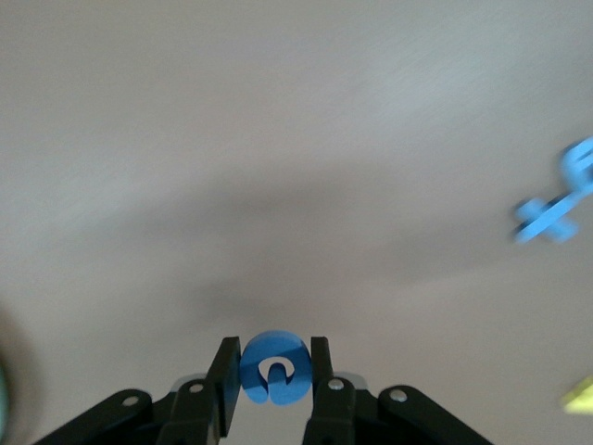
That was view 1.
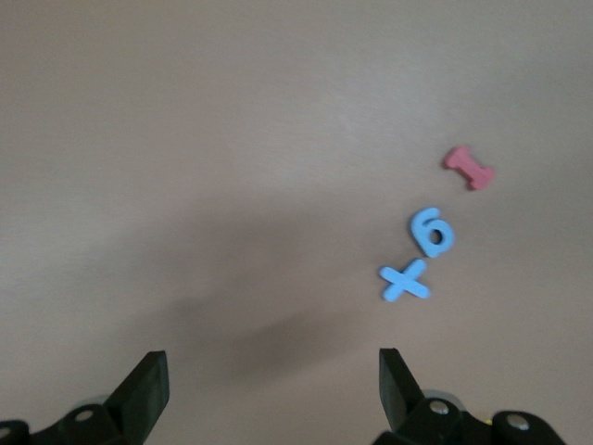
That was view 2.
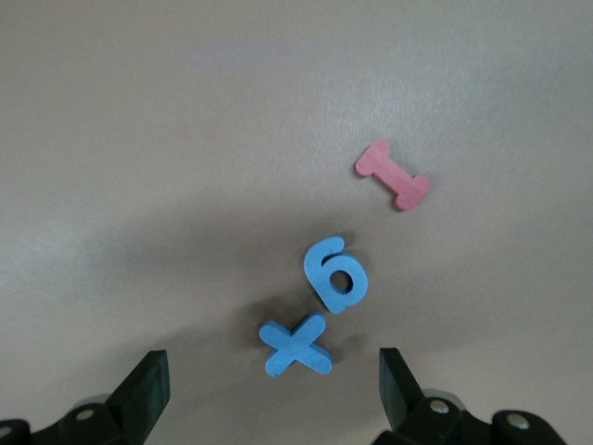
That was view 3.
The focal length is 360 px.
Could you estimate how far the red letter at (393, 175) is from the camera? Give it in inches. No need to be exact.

About 6 in

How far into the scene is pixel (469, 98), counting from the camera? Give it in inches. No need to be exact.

About 6 in

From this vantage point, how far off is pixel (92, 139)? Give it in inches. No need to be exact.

About 7 in

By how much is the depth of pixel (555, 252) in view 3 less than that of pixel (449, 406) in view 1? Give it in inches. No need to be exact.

4 in

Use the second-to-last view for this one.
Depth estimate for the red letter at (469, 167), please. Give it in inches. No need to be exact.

About 10 in

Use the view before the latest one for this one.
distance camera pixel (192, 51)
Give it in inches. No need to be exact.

About 10 in

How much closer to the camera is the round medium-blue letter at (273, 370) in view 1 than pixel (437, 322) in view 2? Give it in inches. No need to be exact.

5 in

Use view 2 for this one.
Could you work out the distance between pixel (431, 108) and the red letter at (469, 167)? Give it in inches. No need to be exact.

About 2 in

